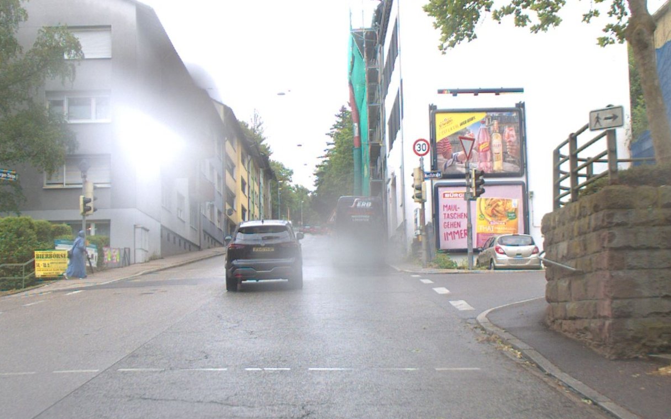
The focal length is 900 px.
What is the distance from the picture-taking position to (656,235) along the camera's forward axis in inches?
401

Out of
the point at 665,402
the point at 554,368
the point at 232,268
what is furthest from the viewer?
the point at 232,268

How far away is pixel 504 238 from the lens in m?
31.5

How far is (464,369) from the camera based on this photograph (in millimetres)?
9711

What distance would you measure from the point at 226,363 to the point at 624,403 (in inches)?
174

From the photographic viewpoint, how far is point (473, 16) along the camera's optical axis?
15.9 meters

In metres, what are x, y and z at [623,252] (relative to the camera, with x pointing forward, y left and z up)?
(10.16, -3.25, -0.46)

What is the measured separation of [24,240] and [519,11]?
19.9 meters

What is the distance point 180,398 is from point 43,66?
3097 cm

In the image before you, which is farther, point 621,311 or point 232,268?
point 232,268

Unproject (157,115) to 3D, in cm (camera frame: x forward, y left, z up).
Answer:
(4484, 895, 450)

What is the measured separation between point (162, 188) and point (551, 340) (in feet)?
120

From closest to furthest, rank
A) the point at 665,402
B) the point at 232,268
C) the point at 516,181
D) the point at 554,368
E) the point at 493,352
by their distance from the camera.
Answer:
the point at 665,402, the point at 554,368, the point at 493,352, the point at 232,268, the point at 516,181

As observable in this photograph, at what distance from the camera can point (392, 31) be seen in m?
44.1

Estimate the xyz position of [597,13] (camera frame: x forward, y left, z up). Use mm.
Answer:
(16259, -4711, 3364)

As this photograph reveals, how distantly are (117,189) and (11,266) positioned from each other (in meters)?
10.9

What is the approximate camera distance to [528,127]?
38.8 metres

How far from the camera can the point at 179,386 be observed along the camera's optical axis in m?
8.71

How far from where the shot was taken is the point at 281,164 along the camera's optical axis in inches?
798

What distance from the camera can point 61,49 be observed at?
36741 millimetres

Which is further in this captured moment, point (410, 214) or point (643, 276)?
point (410, 214)

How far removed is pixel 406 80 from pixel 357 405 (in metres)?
32.0

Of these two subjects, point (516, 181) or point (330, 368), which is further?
point (516, 181)
